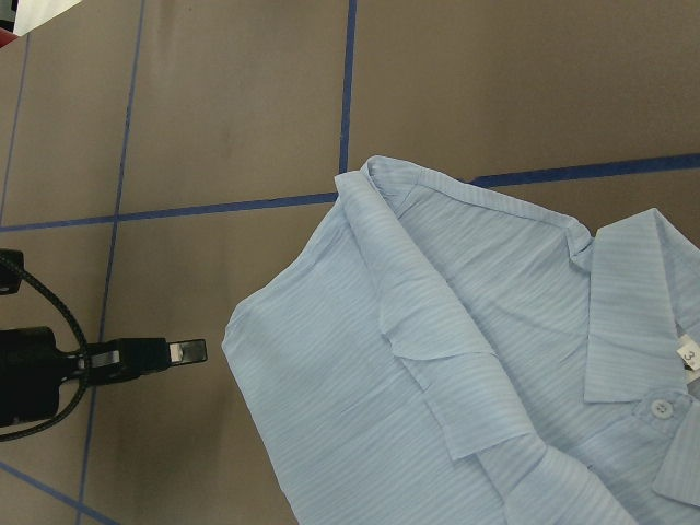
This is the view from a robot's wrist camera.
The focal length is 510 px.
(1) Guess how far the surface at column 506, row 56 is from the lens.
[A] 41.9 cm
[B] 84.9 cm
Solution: A
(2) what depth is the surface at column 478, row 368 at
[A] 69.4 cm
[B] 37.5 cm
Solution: B
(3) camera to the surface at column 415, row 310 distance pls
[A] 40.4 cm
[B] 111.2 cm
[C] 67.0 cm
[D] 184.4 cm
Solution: A
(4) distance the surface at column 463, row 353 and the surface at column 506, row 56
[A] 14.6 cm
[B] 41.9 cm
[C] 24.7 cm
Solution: C
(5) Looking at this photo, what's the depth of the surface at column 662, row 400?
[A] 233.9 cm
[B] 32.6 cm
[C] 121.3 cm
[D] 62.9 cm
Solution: B
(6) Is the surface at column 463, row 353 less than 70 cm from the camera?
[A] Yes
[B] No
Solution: A
